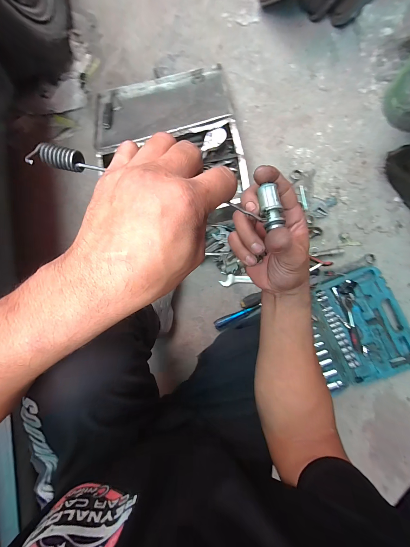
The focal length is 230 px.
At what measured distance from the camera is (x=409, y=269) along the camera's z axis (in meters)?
0.626

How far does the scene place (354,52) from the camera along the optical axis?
2.145 ft

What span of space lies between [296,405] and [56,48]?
1136mm

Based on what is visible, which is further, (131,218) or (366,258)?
(366,258)

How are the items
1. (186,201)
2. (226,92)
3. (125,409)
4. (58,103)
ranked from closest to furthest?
(186,201) < (125,409) < (226,92) < (58,103)

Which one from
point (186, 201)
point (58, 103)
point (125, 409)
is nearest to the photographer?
point (186, 201)

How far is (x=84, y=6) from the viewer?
816 millimetres

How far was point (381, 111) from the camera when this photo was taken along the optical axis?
2.125 feet

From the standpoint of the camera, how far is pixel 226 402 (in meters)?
0.359

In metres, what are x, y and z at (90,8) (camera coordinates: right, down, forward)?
(-0.405, -0.936, 0.813)

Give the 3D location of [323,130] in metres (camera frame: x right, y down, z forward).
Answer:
(0.356, -0.431, 0.684)

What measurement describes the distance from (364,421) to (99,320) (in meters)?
0.825

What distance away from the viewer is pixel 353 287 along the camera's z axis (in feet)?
2.027

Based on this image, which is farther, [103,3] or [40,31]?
[103,3]

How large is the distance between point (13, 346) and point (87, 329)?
0.141 feet

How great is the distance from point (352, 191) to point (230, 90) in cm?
48.9

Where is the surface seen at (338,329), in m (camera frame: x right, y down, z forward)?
(0.365, 0.154, 0.616)

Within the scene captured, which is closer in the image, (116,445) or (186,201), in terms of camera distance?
(186,201)

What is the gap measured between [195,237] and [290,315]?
0.629ft

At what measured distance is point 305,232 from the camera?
245 millimetres

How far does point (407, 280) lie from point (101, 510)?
81.7 centimetres

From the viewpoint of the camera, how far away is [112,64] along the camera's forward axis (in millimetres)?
805

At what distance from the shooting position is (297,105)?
2.311ft
